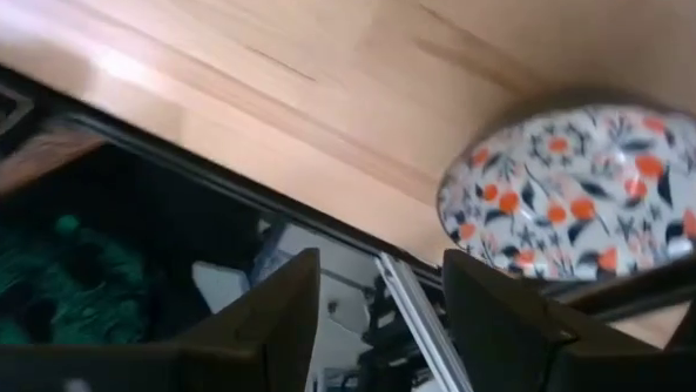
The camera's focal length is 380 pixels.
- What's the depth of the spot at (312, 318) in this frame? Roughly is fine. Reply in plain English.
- From the lens, the spot at (312, 318) is about 9 cm away.
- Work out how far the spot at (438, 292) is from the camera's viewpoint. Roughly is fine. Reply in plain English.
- The distance between the lens and the spot at (438, 292) is 32 cm.
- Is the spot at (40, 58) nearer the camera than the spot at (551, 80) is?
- No
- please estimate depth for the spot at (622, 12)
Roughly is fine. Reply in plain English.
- The scene depth at the spot at (622, 12) is 15 cm.
